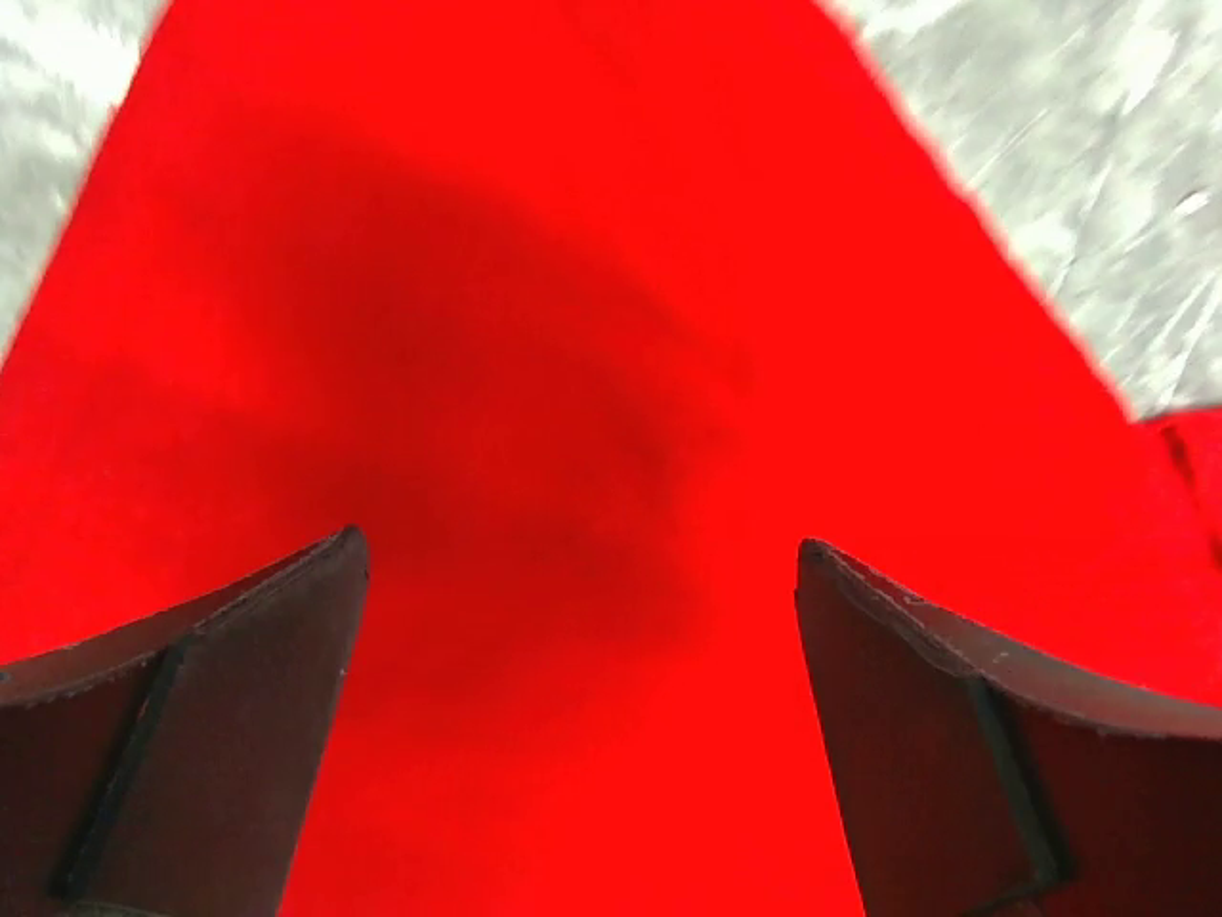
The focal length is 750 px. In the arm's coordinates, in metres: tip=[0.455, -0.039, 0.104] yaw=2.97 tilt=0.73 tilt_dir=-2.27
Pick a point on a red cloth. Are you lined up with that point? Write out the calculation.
Red cloth: at (600, 300)
Going straight down, the gripper lands at: (477, 454)
Error right in the image ~ 0.039 m
Error up in the image ~ 0.044 m
Image right, in the arm's axes = (cos(yaw), sin(yaw)) = (cos(2.97), sin(2.97)) = (-0.985, 0.171)
Image up, in the arm's axes = (-sin(yaw), cos(yaw)) = (-0.171, -0.985)
Move = error right * image right + error up * image up = 0.039 * (-0.985, 0.171) + 0.044 * (-0.171, -0.985) = (-0.046, -0.037) m
New position = tip + move = (0.455, -0.039) + (-0.046, -0.037) = (0.409, -0.076) m
Distance to move = sqrt((-0.046)**2 + (-0.037)**2) = 0.059 m
Lined up (within 0.02 m)? 0.059 >= 0.02, so no
